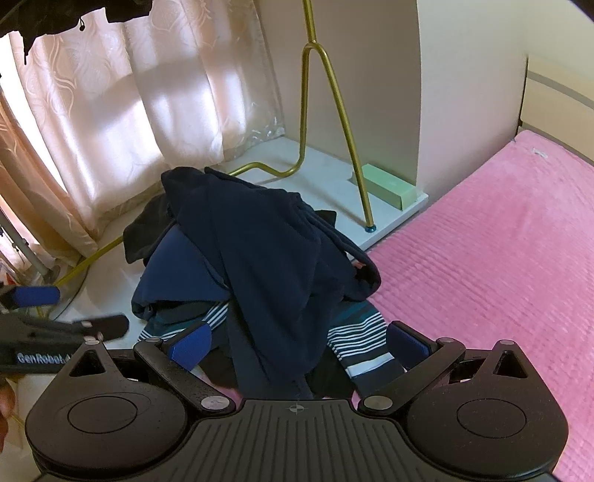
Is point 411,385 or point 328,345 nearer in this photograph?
point 411,385

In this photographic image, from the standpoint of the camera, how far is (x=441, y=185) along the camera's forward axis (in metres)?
0.717

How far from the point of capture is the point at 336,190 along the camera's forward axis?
0.741 m

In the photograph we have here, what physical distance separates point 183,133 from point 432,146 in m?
0.711

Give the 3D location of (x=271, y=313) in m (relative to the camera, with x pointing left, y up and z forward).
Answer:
(0.031, -0.082, 0.396)

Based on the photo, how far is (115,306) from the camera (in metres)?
0.650

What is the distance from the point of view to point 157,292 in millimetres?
423

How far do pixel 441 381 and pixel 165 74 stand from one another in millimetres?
888

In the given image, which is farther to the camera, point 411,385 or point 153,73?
point 153,73

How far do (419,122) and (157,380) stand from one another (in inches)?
26.12

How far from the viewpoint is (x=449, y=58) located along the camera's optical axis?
44.8 cm

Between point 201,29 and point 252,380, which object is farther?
point 201,29

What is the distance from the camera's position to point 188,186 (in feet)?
1.439

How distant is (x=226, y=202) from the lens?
40.6 cm

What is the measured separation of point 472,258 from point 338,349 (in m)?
0.373

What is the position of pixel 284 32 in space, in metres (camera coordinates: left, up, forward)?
(0.027, 0.662, 0.624)

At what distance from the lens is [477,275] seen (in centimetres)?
52.0

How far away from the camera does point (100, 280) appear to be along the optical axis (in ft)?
2.392

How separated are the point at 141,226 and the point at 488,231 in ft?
2.863

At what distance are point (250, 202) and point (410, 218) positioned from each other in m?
0.461

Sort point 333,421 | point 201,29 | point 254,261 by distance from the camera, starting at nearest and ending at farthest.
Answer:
point 333,421 < point 254,261 < point 201,29

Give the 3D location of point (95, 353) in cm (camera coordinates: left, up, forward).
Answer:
(6.4, -3.1, 7.0)

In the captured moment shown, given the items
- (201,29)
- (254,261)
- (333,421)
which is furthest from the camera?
(201,29)
